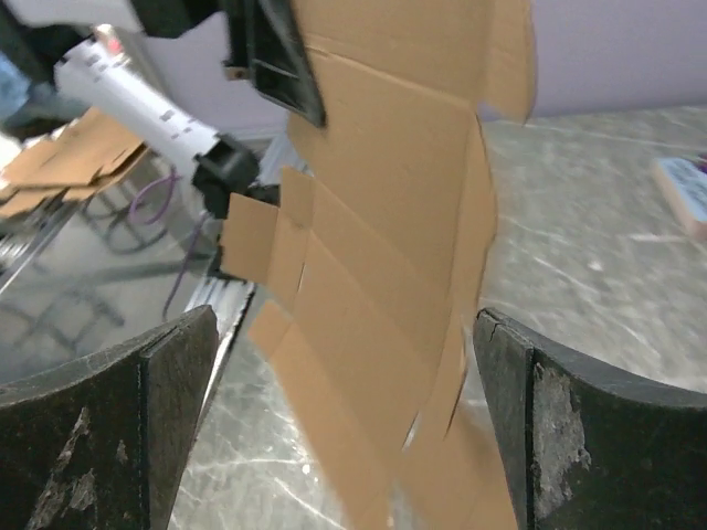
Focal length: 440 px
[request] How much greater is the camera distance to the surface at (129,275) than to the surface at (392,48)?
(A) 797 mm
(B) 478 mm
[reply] (B) 478 mm
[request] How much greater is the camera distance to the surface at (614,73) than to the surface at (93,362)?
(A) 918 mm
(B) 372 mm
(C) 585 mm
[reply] (C) 585 mm
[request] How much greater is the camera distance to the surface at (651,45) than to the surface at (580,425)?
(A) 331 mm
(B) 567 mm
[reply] (B) 567 mm
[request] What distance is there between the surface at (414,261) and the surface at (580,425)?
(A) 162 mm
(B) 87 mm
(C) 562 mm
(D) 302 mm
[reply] (A) 162 mm
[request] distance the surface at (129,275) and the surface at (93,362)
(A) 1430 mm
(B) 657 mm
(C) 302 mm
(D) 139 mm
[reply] (B) 657 mm
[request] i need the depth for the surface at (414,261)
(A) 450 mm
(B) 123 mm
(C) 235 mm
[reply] (C) 235 mm
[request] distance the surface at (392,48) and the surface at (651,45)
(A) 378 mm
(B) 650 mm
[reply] (B) 650 mm
